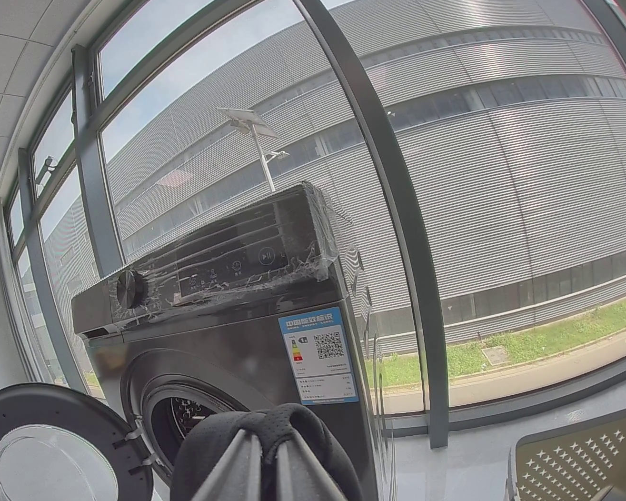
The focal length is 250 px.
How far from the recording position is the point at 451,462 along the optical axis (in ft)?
1.967

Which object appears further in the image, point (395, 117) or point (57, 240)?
point (57, 240)

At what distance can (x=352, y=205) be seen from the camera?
85.3cm

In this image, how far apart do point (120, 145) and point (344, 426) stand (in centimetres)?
175.8

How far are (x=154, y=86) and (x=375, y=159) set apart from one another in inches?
50.67

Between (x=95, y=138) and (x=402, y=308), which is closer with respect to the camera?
(x=402, y=308)

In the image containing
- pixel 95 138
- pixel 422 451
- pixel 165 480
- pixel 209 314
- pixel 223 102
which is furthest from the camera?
pixel 95 138

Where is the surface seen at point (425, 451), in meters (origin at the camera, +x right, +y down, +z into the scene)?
(0.441, 0.683, 0.683)

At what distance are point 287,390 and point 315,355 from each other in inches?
2.31

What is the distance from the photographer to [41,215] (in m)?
1.556

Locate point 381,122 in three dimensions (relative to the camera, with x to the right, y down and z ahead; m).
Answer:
(0.207, -0.375, 0.702)

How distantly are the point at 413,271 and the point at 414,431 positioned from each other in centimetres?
62.6

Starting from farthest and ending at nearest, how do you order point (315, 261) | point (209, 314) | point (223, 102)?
1. point (223, 102)
2. point (209, 314)
3. point (315, 261)

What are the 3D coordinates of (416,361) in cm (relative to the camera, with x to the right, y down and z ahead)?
(37.7, 37.0, 79.7)

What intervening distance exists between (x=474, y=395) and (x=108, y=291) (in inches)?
46.22

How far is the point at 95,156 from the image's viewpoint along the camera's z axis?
1.180 m

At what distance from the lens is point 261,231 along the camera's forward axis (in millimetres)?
250

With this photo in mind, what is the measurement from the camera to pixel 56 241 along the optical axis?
57.82 inches

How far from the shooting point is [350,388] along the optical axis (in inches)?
9.31

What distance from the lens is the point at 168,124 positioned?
108.4 centimetres

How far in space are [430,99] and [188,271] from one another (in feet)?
2.920

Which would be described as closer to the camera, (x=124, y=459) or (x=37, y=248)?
(x=124, y=459)

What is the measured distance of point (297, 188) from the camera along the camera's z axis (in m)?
0.248
